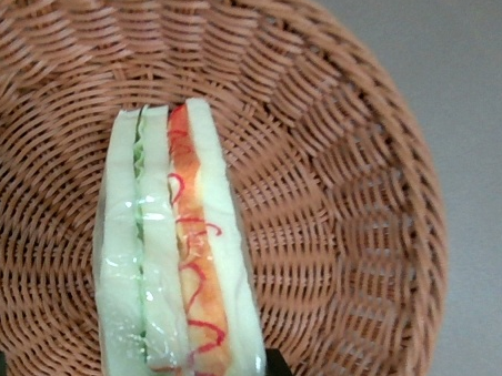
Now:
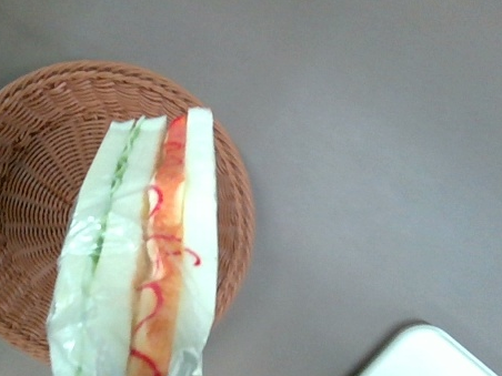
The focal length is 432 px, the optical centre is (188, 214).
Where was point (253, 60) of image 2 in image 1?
[438, 15]
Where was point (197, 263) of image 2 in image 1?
moved
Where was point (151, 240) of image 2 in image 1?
moved
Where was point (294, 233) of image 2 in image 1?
[459, 321]
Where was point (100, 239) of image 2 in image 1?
moved
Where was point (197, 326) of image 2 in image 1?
moved
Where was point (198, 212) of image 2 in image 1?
moved
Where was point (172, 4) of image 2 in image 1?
out of view
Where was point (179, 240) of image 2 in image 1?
moved
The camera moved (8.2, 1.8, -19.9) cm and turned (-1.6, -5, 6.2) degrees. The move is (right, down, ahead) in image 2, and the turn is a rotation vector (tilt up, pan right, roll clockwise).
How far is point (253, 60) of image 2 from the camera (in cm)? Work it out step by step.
Match in image 1: (438, 15)
Lens distortion: small
Without the rotation = (438, 15) rotated by (1.6, 5, -6.2) degrees = (469, -41)
Disparity in x = 469 − 253 = 216 px
Pixels from centre = 469 − 188 = 281 px
Depth = (focal length × move right − pixels from centre × move ahead) ÷ disparity = (432 × 8.2 − 281 × (-19.9)) ÷ 216 = (3542.4 − (-5591.9)) ÷ 216 = 9134.3 ÷ 216 = 42.3 cm
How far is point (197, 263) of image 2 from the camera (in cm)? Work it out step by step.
Match in image 1: it moved, so can't triangulate
Estimated depth ≈ 12.3 cm
